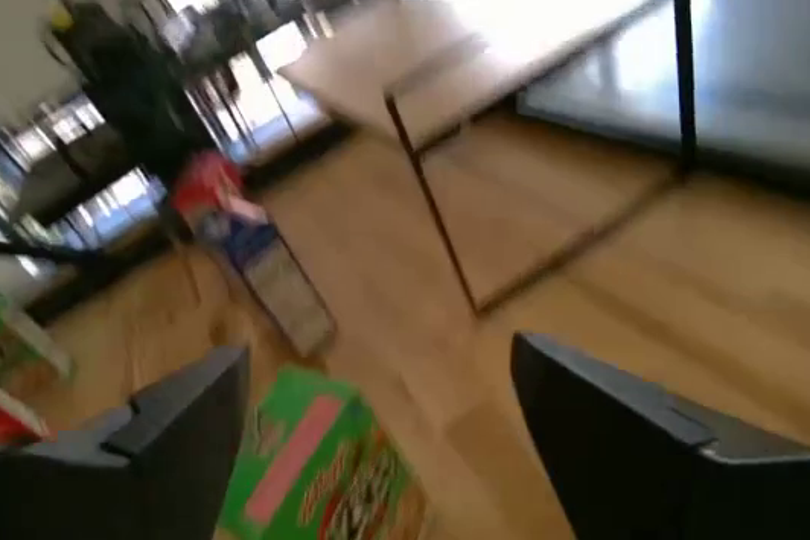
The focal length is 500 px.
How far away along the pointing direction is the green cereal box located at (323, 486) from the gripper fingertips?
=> Approximately 0.054 m
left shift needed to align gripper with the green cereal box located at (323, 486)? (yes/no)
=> Yes
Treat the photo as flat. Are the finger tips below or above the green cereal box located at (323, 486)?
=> Above
